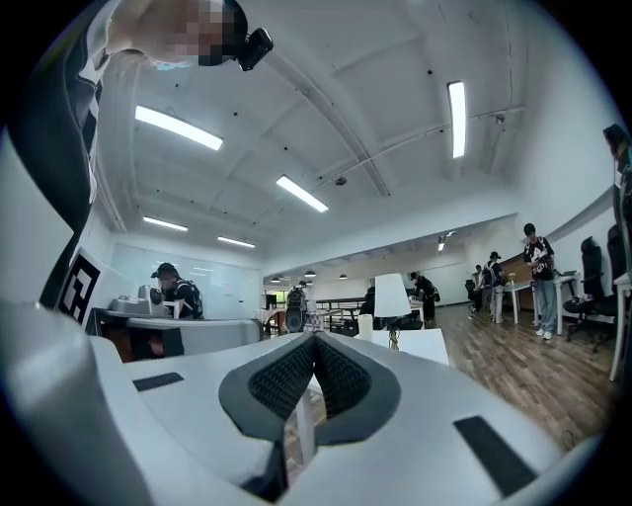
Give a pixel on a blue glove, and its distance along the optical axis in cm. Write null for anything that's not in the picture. null
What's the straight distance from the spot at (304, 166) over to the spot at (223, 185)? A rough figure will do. about 192 centimeters
